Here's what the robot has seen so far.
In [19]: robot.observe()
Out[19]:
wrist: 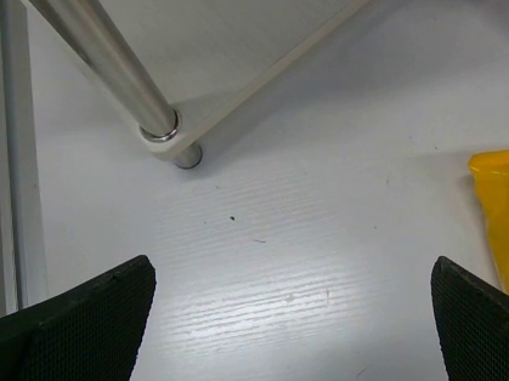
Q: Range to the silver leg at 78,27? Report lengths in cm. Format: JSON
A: {"answer_cm": 23.2}
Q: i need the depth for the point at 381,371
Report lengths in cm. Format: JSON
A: {"answer_cm": 34.3}
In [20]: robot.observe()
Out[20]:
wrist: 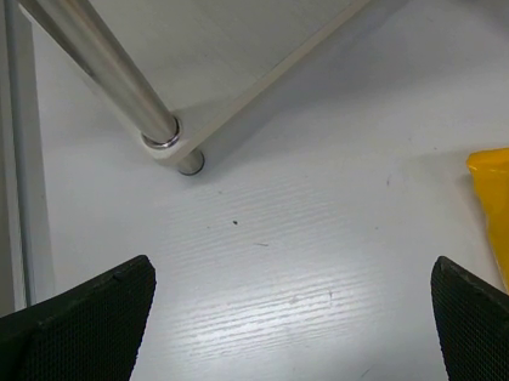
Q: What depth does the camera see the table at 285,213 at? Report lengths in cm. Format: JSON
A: {"answer_cm": 39.5}
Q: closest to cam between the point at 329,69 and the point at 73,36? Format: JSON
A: {"answer": "point at 73,36"}
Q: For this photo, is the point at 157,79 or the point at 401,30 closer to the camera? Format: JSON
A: {"answer": "point at 157,79"}
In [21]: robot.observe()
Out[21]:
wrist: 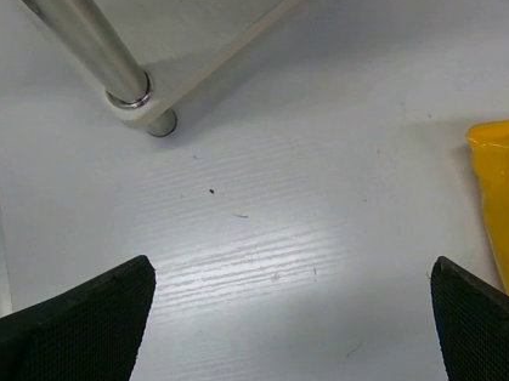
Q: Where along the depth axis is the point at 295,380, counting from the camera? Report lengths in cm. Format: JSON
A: {"answer_cm": 33.3}
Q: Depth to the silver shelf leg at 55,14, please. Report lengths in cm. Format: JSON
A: {"answer_cm": 21.8}
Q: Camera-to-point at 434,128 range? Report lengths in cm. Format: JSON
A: {"answer_cm": 36.2}
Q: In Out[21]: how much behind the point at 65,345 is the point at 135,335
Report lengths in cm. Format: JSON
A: {"answer_cm": 3.8}
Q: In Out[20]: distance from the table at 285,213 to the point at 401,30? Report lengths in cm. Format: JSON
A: {"answer_cm": 20.0}
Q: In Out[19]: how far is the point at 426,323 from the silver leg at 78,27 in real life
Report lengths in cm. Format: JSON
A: {"answer_cm": 29.9}
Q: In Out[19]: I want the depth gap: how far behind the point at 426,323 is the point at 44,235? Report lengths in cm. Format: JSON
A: {"answer_cm": 6.4}
